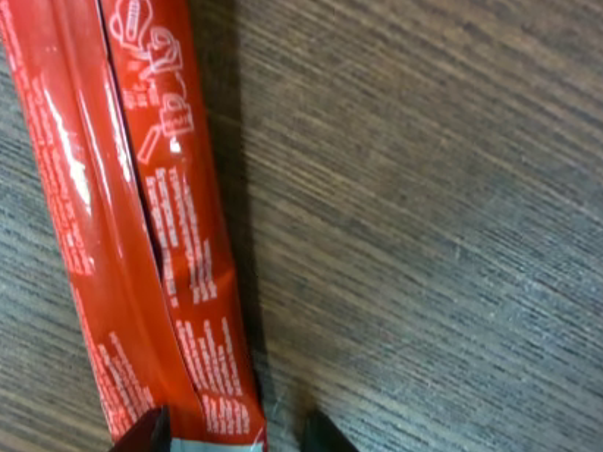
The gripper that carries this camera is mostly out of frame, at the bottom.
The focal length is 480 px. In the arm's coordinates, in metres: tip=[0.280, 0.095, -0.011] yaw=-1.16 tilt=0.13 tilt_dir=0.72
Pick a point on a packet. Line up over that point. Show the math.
Packet: pixel (99, 46)
Where the gripper would land: (235, 431)
Gap right in the image ~ -0.020 m
Gap up in the image ~ 0.071 m
Image right, in the arm's axes = (cos(yaw), sin(yaw)) = (cos(-1.16), sin(-1.16)) = (0.399, -0.917)
Image up, in the arm's axes = (-sin(yaw), cos(yaw)) = (0.917, 0.399)
Move = gap right * image right + gap up * image up = -0.020 * (0.399, -0.917) + 0.071 * (0.917, 0.399) = (0.057, 0.047) m
Goal = tip + move = (0.280, 0.095) + (0.057, 0.047) = (0.337, 0.142) m
Length of the move = sqrt(0.057**2 + 0.047**2) = 0.074 m
Lined up to begin with (within 0.02 m)? 0.074 >= 0.02, so no
